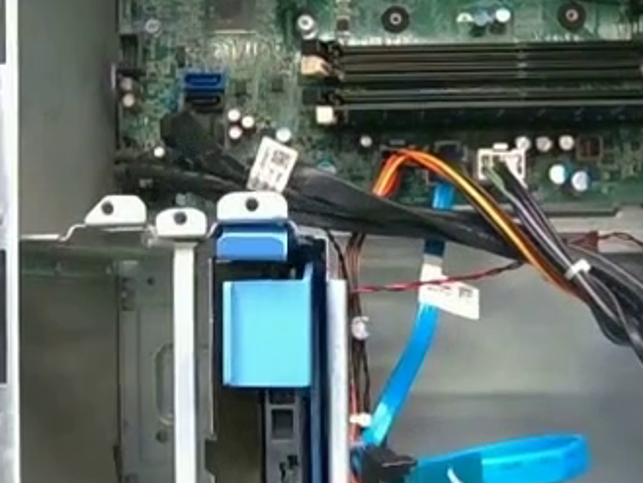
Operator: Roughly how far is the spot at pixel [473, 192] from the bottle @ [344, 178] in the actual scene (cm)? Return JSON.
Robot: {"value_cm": null}
